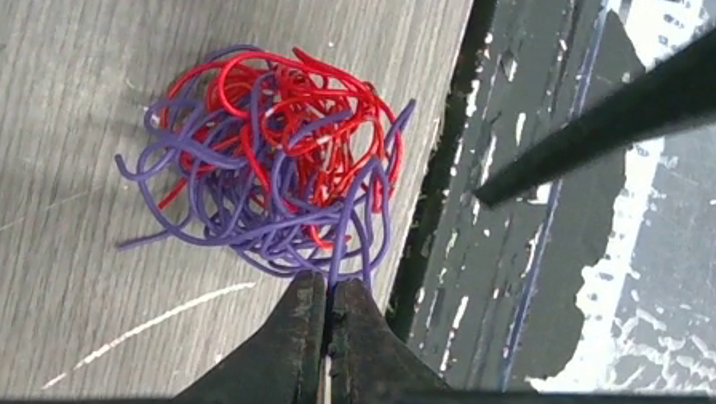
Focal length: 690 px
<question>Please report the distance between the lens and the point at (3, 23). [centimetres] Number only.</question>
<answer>20.4</answer>
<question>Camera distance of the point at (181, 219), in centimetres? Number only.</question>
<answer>24.1</answer>
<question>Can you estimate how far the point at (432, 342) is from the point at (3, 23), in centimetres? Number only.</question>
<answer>21.0</answer>
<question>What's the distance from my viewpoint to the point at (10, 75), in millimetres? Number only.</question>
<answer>207</answer>
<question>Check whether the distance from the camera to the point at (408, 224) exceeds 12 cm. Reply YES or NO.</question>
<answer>YES</answer>
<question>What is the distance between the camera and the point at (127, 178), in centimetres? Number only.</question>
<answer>23.0</answer>
